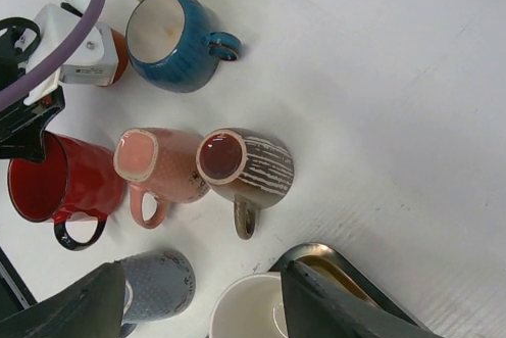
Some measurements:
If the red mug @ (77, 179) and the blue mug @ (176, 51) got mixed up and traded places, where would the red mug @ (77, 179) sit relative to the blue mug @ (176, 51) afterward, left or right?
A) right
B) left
A
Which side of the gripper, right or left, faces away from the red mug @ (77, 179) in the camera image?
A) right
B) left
A
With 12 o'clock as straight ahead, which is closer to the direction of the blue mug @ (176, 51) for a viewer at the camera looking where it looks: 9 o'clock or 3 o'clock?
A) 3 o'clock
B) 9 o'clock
B
